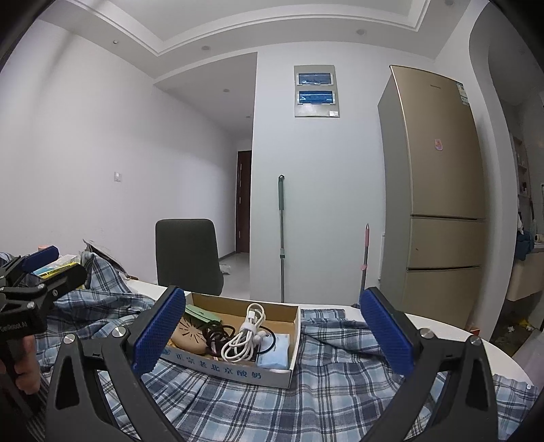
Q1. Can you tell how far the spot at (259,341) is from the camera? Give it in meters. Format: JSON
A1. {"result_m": 0.270}

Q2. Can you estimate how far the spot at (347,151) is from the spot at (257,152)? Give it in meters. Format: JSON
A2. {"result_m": 0.641}

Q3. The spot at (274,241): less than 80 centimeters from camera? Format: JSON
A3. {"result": false}

